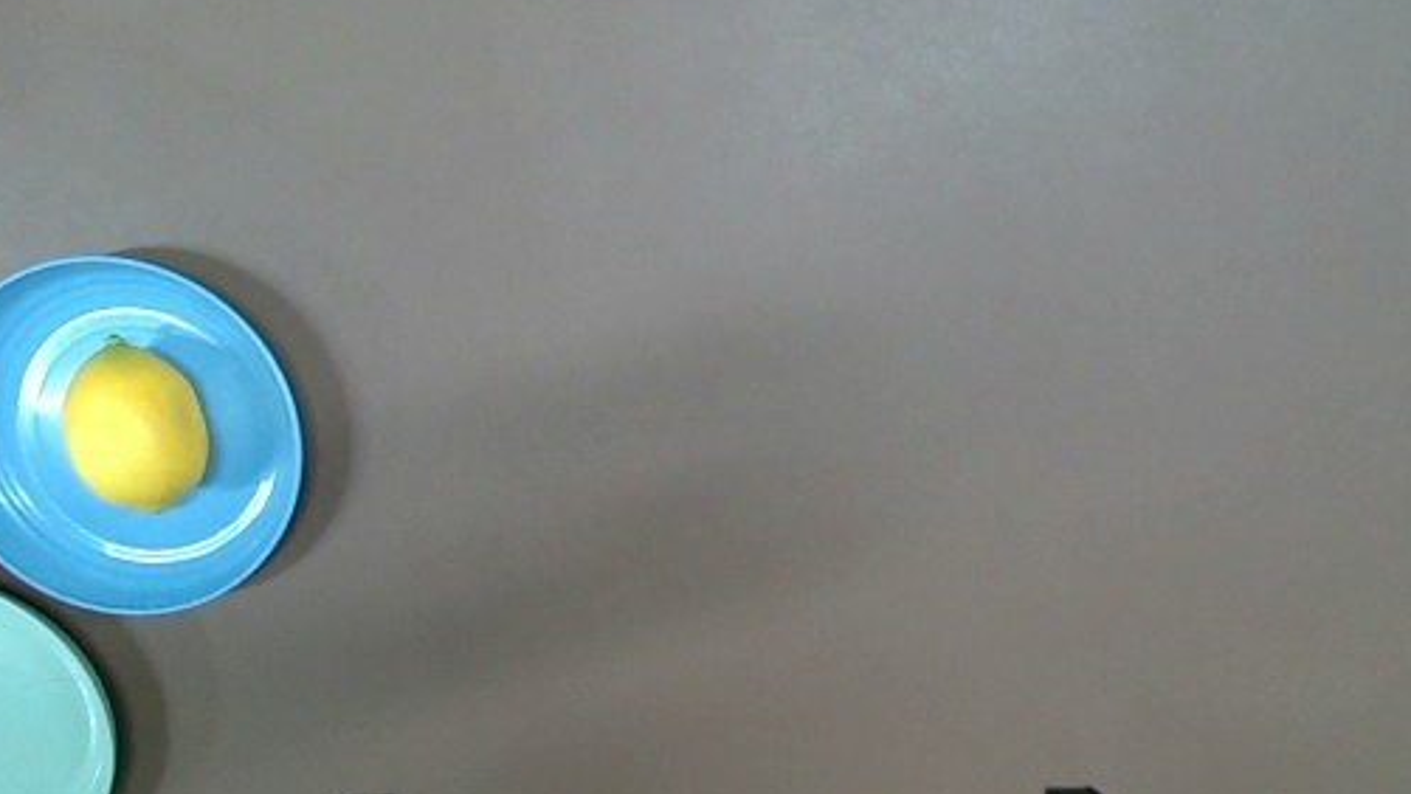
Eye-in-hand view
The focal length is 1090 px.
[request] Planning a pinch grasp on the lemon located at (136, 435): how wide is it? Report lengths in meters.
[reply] 0.080
